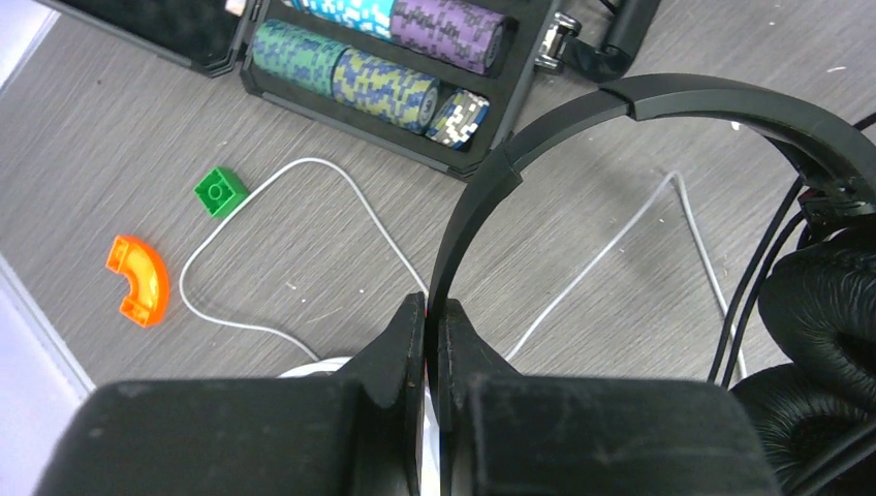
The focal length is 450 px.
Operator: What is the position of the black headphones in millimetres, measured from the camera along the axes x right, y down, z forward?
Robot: [107, 14, 124]
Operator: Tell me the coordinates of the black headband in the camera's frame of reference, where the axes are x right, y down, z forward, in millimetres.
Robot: [91, -24, 103]
